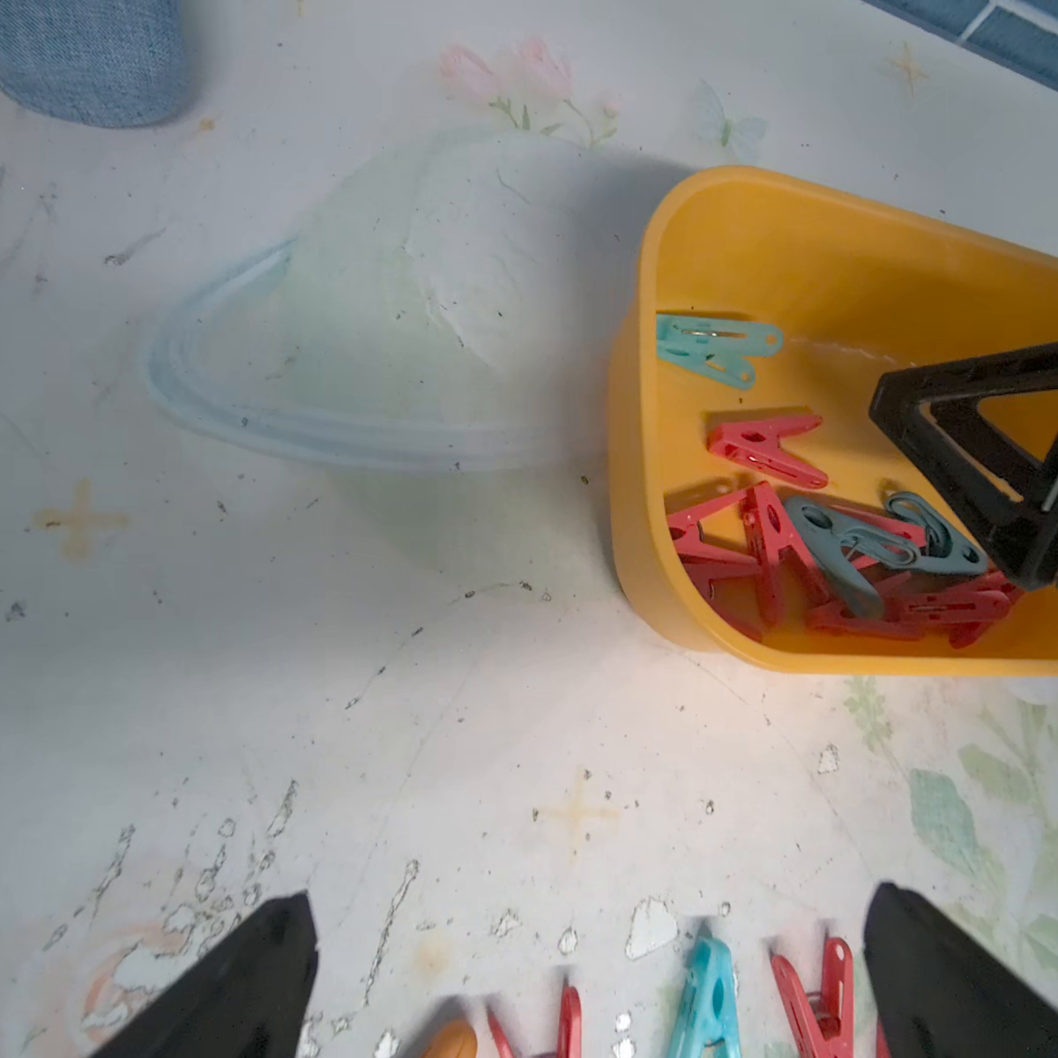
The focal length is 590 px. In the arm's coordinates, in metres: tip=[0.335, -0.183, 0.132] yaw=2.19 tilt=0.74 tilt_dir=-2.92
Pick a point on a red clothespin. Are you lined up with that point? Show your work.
Red clothespin: at (822, 1019)
Spot straight below the gripper: (472, 791)
Offset right in the image ≈ 0.139 m
Offset up in the image ≈ -0.086 m
Image right, in the arm's axes = (cos(yaw), sin(yaw)) = (cos(2.19), sin(2.19)) = (-0.580, 0.814)
Image up, in the arm's axes = (-sin(yaw), cos(yaw)) = (-0.814, -0.580)
Move = offset right × image right + offset up × image up = 0.139 × (-0.580, 0.814) + (-0.086) × (-0.814, -0.580) = (-0.011, 0.163) m
Goal = tip + move = (0.335, -0.183) + (-0.011, 0.163) = (0.324, -0.020) m
Distance to move = √((-0.011)² + 0.163²) = 0.163 m
Lined up (within 0.02 m)? 0.163 ≥ 0.02, so no
